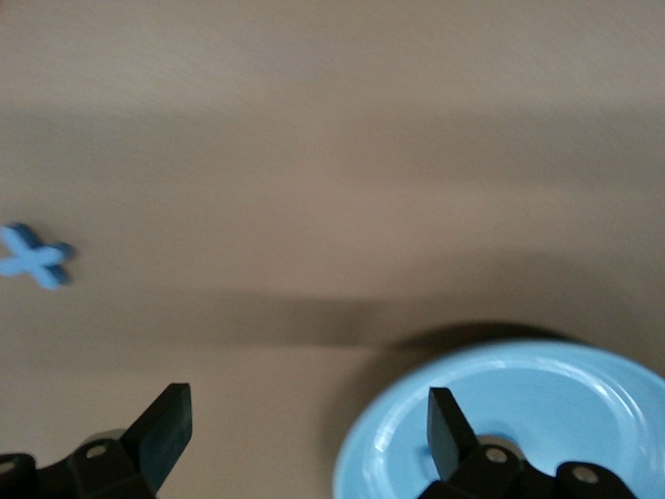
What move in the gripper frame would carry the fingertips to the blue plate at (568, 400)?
5.4 inches to the right, 0.9 inches down, 2.0 inches forward.

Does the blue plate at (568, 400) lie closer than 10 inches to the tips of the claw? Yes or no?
Yes.

